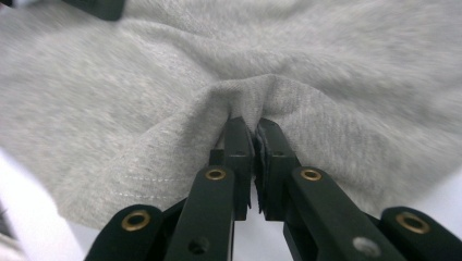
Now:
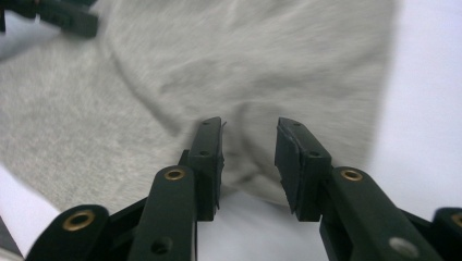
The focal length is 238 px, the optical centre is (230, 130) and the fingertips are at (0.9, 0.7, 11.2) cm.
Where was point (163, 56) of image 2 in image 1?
[204, 44]
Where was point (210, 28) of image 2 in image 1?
[261, 9]
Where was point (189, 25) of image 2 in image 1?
[234, 3]
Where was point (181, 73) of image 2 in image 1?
[225, 68]
